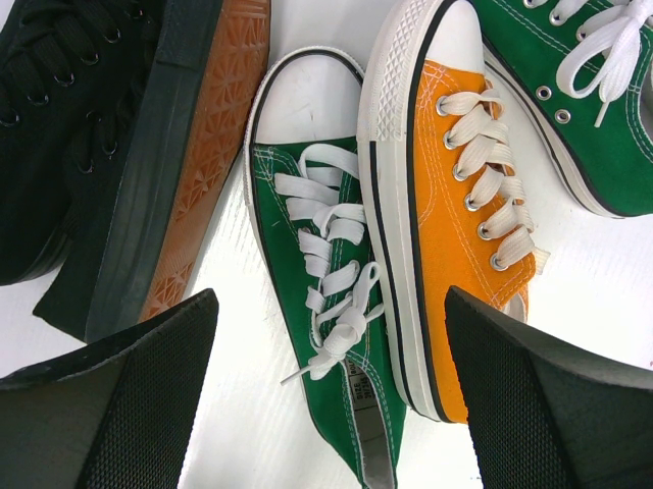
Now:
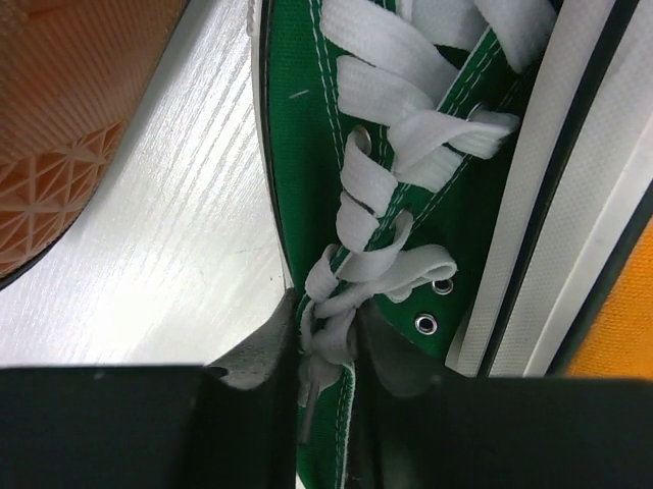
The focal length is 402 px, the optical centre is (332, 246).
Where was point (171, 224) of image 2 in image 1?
[224, 313]
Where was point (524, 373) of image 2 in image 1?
on the gripper
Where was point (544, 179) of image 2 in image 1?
[378, 222]
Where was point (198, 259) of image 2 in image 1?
[242, 331]
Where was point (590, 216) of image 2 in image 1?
[399, 230]
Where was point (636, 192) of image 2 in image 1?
[407, 215]
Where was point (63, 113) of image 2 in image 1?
[177, 256]
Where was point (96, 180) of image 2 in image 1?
[182, 295]
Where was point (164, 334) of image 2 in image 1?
[231, 391]
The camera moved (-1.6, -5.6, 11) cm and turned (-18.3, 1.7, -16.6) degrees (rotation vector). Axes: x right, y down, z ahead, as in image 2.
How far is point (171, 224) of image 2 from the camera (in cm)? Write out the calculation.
Match in image 1: (224, 313)
Lens distortion: small
Without the rotation = (224, 313) rotated by (18.3, -1.7, 16.6) degrees = (214, 149)
Shift in y = 149 - 224 = -75 px
Pixels from centre = 149 - 246 = -97 px
Depth = (focal length * move down - pixels from centre * move ahead) / shift = (402 * (-5.6) - (-97) * 11) / (-75) = (-2251.2 - (-1067)) / (-75) = -1184.2 / (-75) = 15.8 cm
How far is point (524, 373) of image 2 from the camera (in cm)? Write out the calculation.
Match in image 1: it moves with the camera, so can't triangulate
Estimated depth ≈ 3.4 cm
